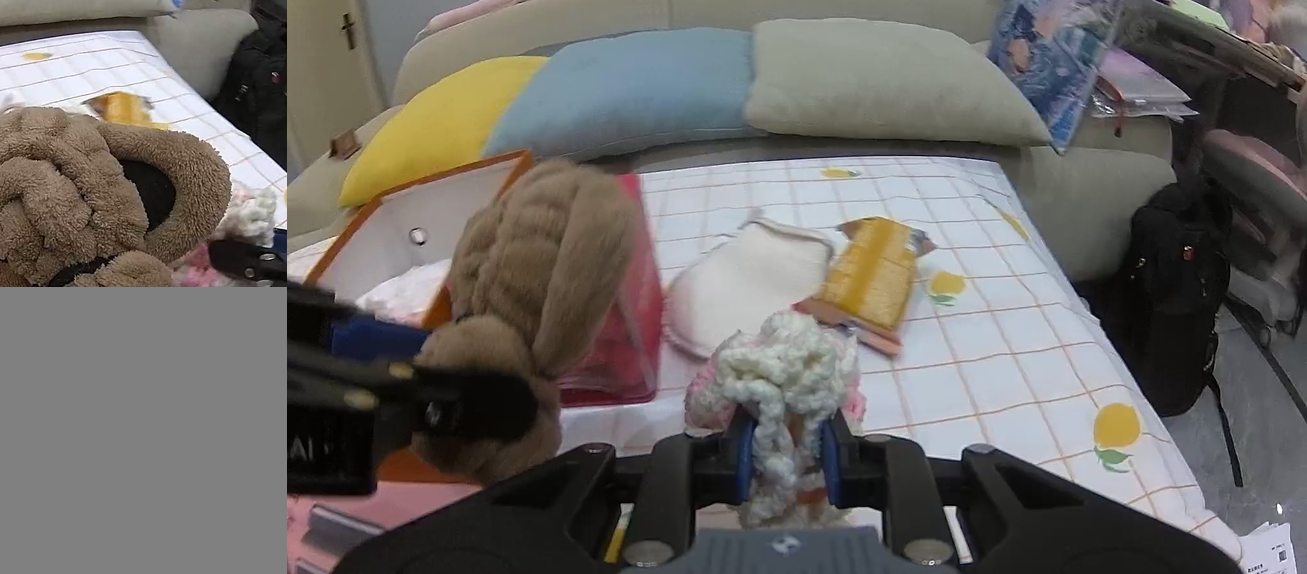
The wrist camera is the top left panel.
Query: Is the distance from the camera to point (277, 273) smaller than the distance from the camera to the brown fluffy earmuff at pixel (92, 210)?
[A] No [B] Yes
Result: [A]
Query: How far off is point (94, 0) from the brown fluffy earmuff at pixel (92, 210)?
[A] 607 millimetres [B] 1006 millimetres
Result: [A]
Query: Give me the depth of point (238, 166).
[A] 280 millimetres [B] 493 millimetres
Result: [B]
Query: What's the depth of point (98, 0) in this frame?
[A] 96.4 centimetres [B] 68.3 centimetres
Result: [B]
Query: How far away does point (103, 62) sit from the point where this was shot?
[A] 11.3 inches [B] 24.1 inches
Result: [B]
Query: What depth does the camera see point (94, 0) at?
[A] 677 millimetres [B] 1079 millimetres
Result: [A]
